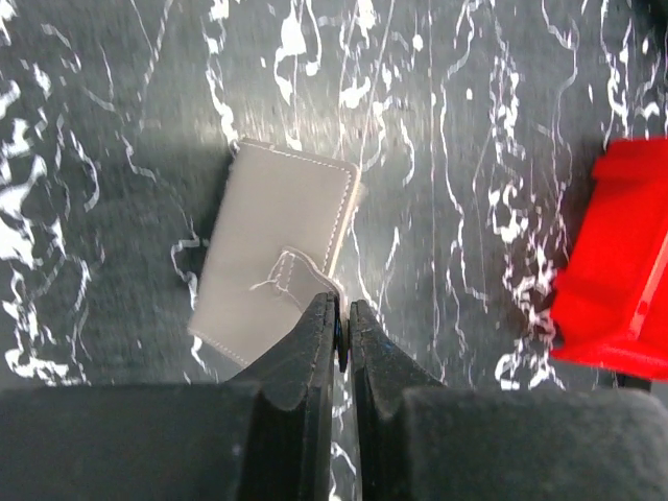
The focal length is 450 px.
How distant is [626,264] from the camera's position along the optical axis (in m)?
0.29

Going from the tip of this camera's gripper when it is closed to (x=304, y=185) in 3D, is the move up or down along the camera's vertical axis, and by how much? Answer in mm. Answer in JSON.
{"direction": "up", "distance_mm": 47}

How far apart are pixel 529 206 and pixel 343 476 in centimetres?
24.2

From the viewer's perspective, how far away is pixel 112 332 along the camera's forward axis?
267 mm

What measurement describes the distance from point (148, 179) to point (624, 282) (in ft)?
1.00

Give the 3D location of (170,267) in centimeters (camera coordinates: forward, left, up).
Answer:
(26.9, 9.6, -1.0)

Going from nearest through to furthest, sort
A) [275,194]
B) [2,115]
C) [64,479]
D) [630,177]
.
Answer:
[64,479], [275,194], [2,115], [630,177]

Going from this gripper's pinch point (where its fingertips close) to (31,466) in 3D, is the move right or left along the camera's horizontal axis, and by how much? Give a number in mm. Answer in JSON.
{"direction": "left", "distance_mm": 23}

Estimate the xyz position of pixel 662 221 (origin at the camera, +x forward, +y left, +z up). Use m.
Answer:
(0.273, -0.206, 0.018)

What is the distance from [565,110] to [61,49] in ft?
1.05

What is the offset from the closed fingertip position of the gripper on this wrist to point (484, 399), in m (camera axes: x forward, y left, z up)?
(-0.116, -0.008, 0.008)

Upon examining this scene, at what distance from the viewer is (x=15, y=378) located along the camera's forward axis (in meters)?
0.26

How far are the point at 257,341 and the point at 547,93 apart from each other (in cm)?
26.7

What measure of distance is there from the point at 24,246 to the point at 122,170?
0.216ft

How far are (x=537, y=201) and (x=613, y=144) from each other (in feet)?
0.24

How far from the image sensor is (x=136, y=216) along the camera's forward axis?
25.9cm

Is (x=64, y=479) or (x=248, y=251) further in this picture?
(x=248, y=251)

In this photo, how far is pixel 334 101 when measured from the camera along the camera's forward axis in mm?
277

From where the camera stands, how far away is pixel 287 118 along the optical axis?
27.1 centimetres

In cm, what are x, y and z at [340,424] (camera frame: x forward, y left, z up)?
(31.9, -0.5, -12.4)

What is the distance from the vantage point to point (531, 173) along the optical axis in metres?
0.32

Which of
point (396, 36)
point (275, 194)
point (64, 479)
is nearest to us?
point (64, 479)

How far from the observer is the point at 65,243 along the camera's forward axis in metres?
0.25

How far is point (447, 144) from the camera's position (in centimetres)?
30.2

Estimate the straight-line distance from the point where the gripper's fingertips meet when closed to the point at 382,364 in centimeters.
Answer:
6.2

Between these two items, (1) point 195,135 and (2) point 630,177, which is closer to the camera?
(1) point 195,135

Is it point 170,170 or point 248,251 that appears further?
point 170,170
